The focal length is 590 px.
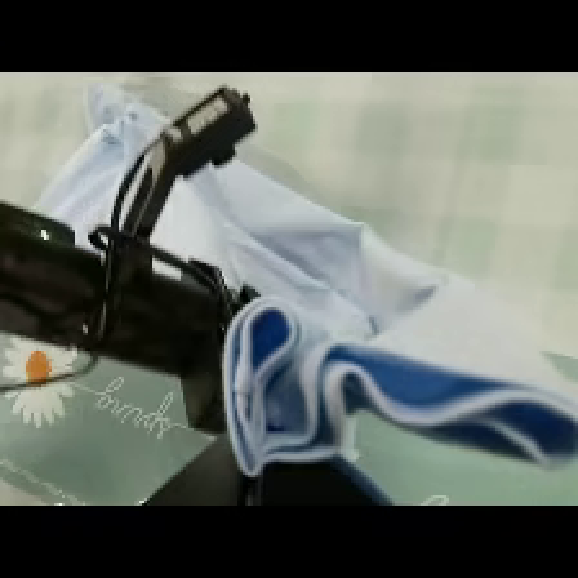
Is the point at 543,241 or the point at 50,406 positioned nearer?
the point at 543,241

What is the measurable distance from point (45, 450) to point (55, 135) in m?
0.34

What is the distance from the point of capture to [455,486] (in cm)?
41.0

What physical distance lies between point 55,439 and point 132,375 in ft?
0.42

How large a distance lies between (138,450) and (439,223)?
1.117ft

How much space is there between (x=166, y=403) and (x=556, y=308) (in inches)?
13.03

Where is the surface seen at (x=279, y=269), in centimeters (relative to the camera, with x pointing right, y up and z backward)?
(2.3, 4.1, -47.4)

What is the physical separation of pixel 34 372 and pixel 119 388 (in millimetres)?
125

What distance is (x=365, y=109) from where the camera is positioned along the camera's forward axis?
45.6 centimetres

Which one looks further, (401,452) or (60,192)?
(60,192)

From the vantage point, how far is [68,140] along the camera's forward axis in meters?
0.63

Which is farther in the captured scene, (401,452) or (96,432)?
(96,432)

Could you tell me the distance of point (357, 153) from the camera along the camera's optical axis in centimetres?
45.8

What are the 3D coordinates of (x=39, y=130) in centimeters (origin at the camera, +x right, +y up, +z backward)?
(-23.3, 21.1, -65.5)

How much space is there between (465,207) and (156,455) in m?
0.34

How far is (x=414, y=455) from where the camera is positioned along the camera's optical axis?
426mm

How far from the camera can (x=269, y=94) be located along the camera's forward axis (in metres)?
0.50

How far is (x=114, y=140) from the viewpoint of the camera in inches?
23.31

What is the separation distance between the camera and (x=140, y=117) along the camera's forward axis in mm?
577

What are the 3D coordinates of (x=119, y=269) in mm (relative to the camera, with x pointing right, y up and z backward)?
(-76, 30, -341)

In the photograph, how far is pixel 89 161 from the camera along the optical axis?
24.11 inches
